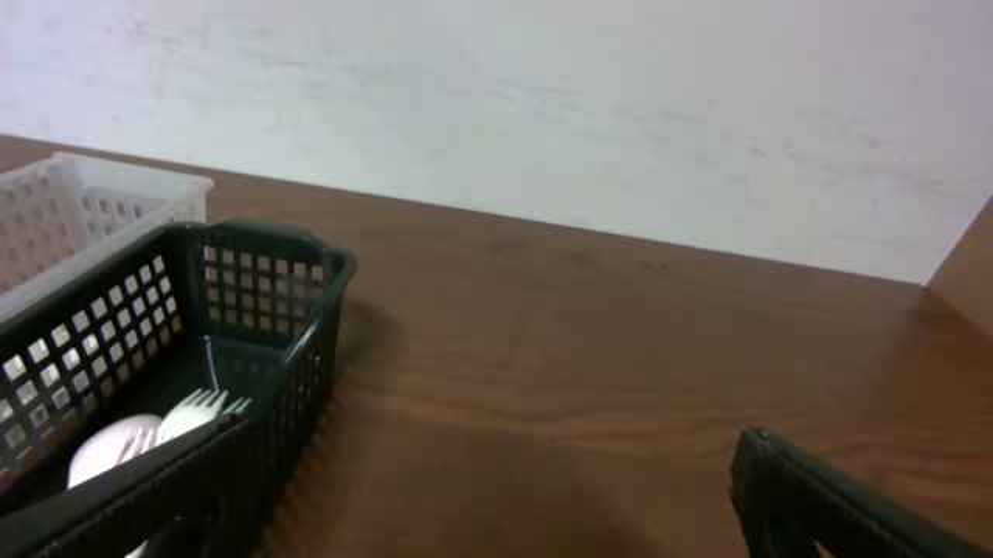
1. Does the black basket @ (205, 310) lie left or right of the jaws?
left
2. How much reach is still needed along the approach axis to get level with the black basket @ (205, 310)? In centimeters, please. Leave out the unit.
22.7
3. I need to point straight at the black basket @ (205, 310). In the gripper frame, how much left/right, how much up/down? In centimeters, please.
left: 19.6, then down: 9.1
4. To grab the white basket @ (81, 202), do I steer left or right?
left
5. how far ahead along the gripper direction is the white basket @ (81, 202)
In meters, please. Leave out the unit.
0.284
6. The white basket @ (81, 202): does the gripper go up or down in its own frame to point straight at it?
down
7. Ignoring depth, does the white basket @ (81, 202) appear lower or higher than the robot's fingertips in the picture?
higher
